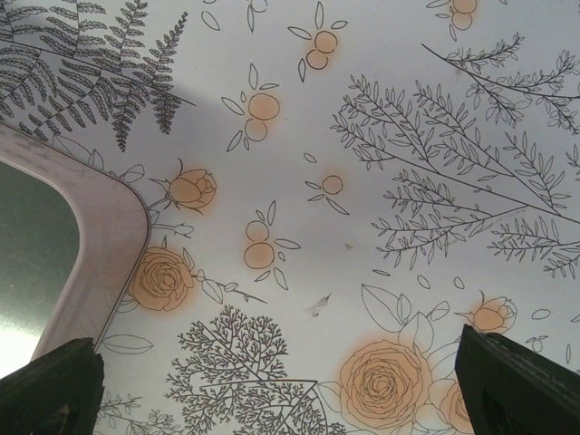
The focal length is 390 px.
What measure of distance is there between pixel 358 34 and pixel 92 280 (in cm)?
13.7

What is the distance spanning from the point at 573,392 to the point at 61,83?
0.19 meters

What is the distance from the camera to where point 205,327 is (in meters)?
0.16

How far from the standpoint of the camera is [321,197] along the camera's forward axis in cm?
16.3

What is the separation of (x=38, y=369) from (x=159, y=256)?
0.287ft

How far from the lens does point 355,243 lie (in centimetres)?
16.5

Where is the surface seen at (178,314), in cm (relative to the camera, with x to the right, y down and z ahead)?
(-4.7, 4.0, 16.1)

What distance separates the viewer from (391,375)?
168 millimetres

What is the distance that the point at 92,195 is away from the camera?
11.7 cm

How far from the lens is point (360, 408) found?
16.7 centimetres

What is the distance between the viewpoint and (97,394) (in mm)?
93

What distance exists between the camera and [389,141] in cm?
16.4

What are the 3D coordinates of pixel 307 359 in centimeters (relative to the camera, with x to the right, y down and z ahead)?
(0.7, 6.0, 16.5)

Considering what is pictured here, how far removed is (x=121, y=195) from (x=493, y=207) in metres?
0.15
